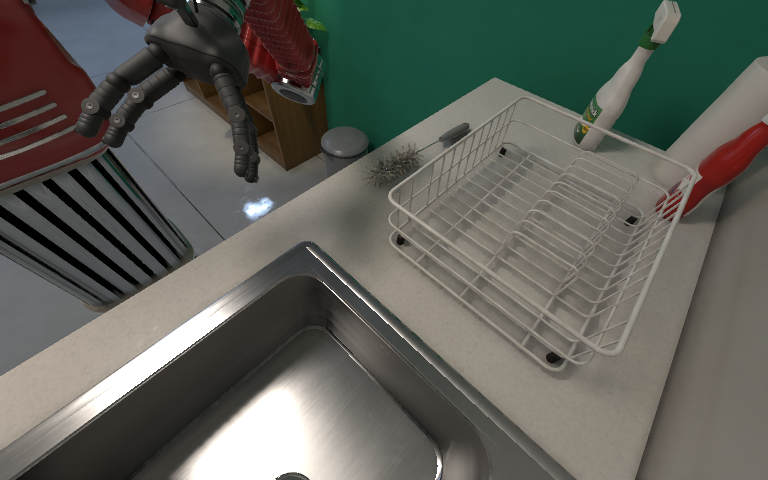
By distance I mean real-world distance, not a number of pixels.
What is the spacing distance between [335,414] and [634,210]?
69.3 cm

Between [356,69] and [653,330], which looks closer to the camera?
[653,330]

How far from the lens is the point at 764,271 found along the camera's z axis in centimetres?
39.4

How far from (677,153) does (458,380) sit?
2.197 feet

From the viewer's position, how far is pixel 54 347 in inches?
15.30

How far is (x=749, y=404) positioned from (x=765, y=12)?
0.83m

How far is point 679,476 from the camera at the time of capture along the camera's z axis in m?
0.30

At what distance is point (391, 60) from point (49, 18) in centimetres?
414.8

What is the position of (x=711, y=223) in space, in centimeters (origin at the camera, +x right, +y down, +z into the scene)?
(65.0, -3.3, 59.6)

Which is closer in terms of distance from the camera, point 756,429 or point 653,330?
point 756,429

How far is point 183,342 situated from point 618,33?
117.5cm

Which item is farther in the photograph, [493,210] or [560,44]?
[560,44]

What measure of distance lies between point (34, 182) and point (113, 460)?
0.45 m

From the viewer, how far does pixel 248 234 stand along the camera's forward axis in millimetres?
513

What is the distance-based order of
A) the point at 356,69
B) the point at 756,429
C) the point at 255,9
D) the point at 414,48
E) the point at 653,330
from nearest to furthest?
the point at 756,429
the point at 255,9
the point at 653,330
the point at 414,48
the point at 356,69

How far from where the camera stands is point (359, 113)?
1682mm

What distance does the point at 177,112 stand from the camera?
88.35 inches

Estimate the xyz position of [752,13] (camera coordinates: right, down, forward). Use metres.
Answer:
(0.773, -0.475, 0.629)

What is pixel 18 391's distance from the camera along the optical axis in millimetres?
358

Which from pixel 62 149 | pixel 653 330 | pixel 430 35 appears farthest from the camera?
pixel 430 35

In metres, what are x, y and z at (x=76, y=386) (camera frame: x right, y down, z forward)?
(-0.373, 0.178, 0.364)

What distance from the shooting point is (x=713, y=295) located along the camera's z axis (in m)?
0.45

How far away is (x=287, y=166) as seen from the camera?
6.272ft
